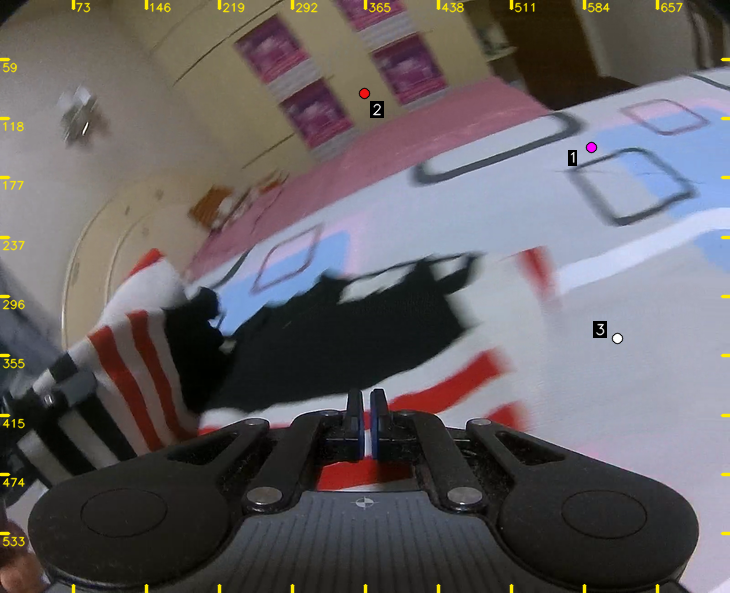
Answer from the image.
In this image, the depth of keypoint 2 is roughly 203.0 cm.
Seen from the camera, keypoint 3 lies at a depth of 15.8 cm.
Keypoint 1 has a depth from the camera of 28.0 cm.
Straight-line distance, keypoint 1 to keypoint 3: 25.5 cm.
